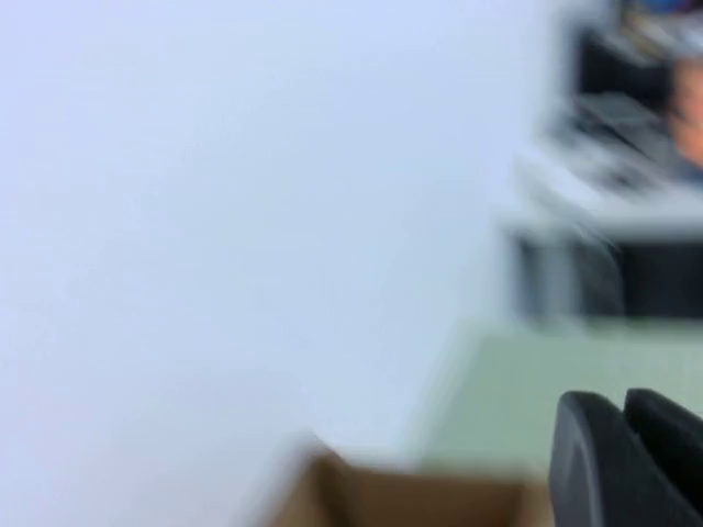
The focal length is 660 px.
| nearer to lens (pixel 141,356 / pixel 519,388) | pixel 141,356 |
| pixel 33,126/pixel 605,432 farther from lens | pixel 33,126 |
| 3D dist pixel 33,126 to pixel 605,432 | 35.0 centimeters |
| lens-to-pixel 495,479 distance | 45.1 centimeters |
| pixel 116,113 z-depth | 39.7 centimeters |
